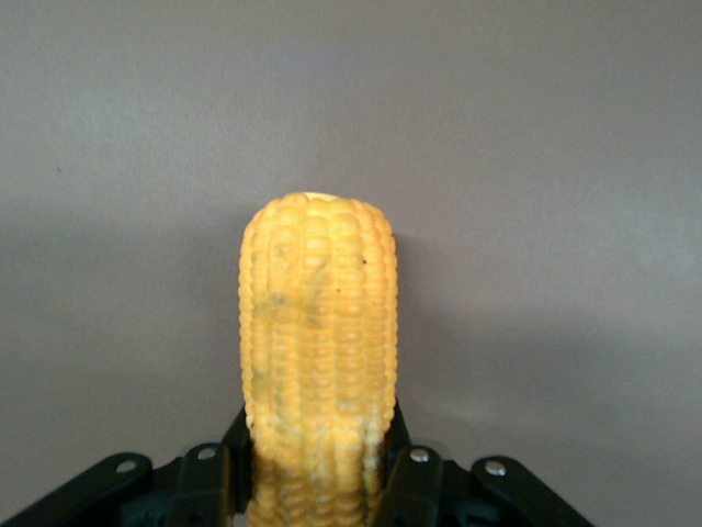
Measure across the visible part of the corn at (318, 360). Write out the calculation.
Real span ≈ 4.7 cm
Opposite edges: (241, 360), (396, 360)
Span in pixels = 396 − 241 = 155 px
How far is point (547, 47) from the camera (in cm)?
16.2
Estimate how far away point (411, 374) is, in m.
0.169
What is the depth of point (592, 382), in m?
0.168
